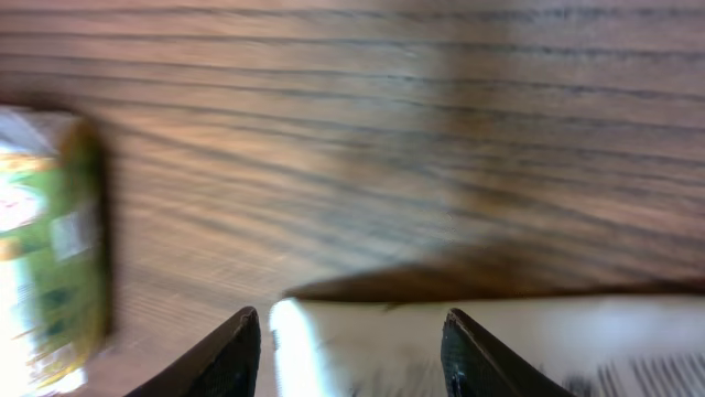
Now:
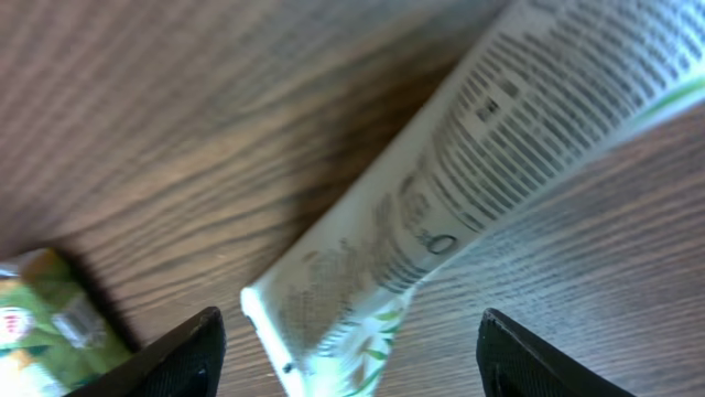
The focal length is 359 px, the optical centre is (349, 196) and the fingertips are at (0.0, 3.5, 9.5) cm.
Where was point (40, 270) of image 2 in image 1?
[72, 152]
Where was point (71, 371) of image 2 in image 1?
[46, 280]
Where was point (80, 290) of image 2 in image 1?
[96, 194]
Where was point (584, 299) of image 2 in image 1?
out of view
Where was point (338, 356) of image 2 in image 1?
out of view
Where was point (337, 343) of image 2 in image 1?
out of view
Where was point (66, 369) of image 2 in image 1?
[42, 277]
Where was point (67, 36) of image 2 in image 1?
out of view
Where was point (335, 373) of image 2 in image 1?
out of view
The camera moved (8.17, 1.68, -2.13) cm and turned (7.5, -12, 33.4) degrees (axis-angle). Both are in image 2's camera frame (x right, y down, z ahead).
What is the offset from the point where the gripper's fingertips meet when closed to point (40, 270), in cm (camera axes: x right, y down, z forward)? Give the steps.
Same point in image 1: (72, 152)
Lens distortion: small
Without the rotation = (72, 152) rotated by (-7.5, 12, -33.4) degrees = (201, 322)
Parallax in x = 201 - 40 = 161 px
Pixels from centre = 201 - 349 = -148 px
Depth = (focal length × move right - pixels from centre × move ahead) / parallax = (359 × 8.17 - (-148) × (-2.13)) / 161 = (2933.03 - 315.24) / 161 = 2617.79 / 161 = 16.3 cm
Right of the camera ≈ -14.2 cm
Down from the camera ≈ 3.4 cm
From the fingertips = (right, down, depth) - fingertips = (-14.2, 3.4, 16.3) - (0.0, 3.5, 9.5) = (-14.2, -0.1, 6.8) cm
Between the fingers? no
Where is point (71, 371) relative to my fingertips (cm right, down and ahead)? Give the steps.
Same point in image 1: (46, 280)
Lens distortion: small
Without the rotation = (46, 280) rotated by (-7.5, 12, -33.4) degrees = (237, 442)
Parallax in x = 237 - 71 = 166 px
Pixels from centre = 237 - 349 = -112 px
Depth = (focal length × move right - pixels from centre × move ahead) / parallax = (359 × 8.17 - (-112) × (-2.13)) / 166 = (2933.03 - 238.56) / 166 = 2694.47 / 166 = 16.2 cm
Right of the camera ≈ -12.7 cm
Down from the camera ≈ 8.0 cm
From the fingertips = (right, down, depth) - fingertips = (-12.7, 8.0, 16.2) - (0.0, 3.5, 9.5) = (-12.7, 4.5, 6.7) cm
Between the fingers? no
